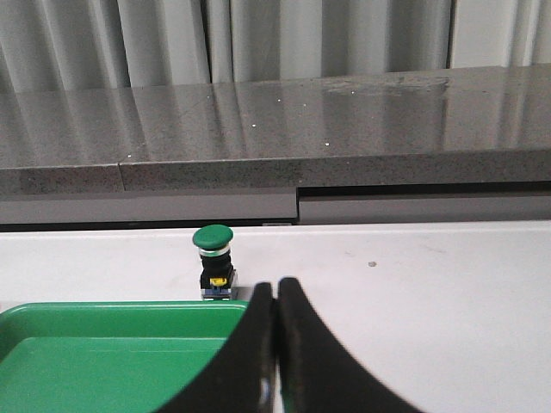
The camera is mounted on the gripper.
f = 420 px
Query: find the forward offset of the green button from the fingertips along the gripper's pointing direction
Measure in inches. Round it. Number only.
Result: 10
Query: Lateral offset direction of the green button relative to the TCP: left or right?
Result: left
